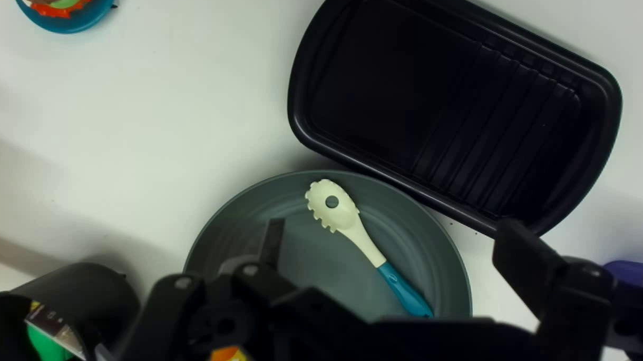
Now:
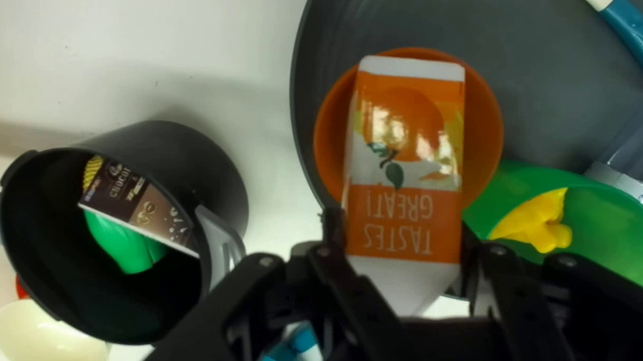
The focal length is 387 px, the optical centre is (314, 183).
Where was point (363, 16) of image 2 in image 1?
[241, 234]
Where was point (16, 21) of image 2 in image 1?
[24, 178]
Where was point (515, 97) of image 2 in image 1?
hidden
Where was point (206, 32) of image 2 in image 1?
[145, 214]
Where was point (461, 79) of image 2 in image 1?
hidden
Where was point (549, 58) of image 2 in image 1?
[351, 282]
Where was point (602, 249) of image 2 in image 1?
out of view
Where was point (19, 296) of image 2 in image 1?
out of view
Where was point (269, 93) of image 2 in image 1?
[178, 260]
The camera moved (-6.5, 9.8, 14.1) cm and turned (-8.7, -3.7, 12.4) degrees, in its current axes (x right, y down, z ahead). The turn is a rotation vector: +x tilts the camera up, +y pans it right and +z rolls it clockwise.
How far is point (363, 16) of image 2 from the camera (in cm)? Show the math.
Same point in image 1: (241, 234)
Lens distortion: small
Corrected for the turn = (241, 234) rotated by (8.7, 3.7, -12.4) degrees = (273, 187)
Shift in y = 187 - 16 = 171 px
Pixels from centre = 187 - 183 = 4 px
Depth = (focal length · move down - pixels from centre · move ahead) / shift = (387 · 9.8 - 4 · 14.1) / 171 = (3792.6 - 56.4) / 171 = 3736.2 / 171 = 21.8 cm
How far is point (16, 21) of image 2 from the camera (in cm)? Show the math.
Same point in image 1: (24, 178)
Lens distortion: small
Corrected for the turn = (24, 178) rotated by (8.7, 3.7, -12.4) degrees = (60, 178)
Shift in y = 178 - 21 = 157 px
Pixels from centre = 178 - 183 = -5 px
Depth = (focal length · move down - pixels from centre · move ahead) / shift = (387 · 9.8 - (-5) · 14.1) / 157 = (3792.6 - (-70.5)) / 157 = 3863.1 / 157 = 24.6 cm
